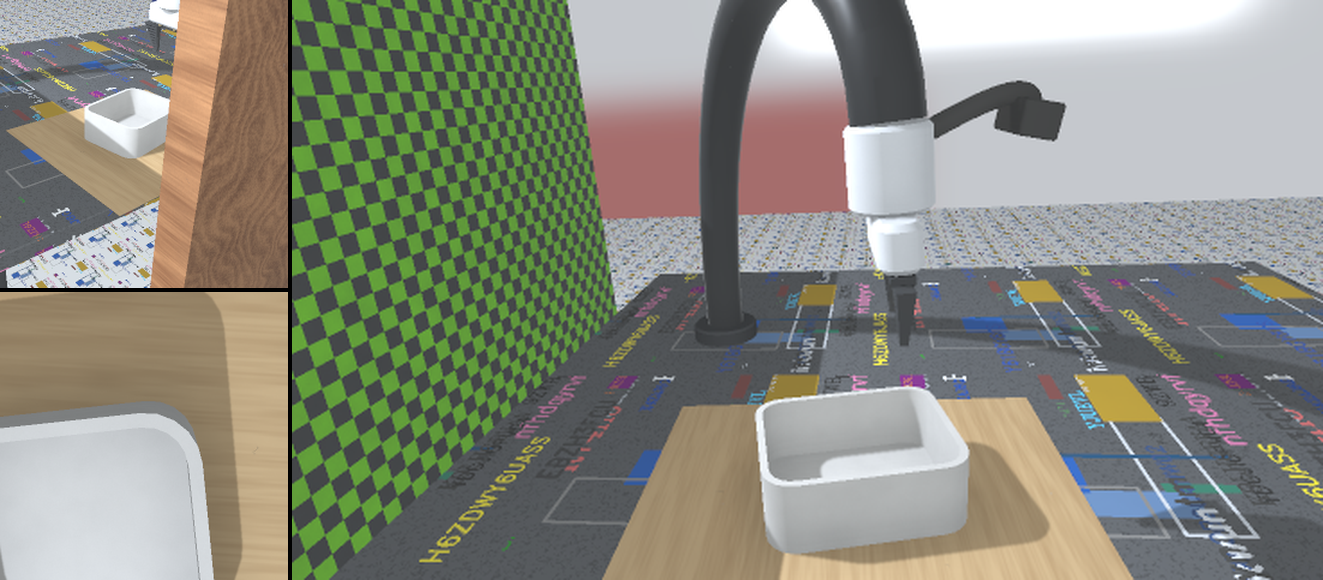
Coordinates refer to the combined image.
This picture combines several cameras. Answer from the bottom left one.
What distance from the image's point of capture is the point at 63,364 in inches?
11.90

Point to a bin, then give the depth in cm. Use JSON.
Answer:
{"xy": [71, 569], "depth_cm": 31.6}

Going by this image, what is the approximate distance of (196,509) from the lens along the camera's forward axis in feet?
0.812

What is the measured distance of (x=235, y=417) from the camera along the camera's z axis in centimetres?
30.2

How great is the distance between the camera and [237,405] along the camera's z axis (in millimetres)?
301

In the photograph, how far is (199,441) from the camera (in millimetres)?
305
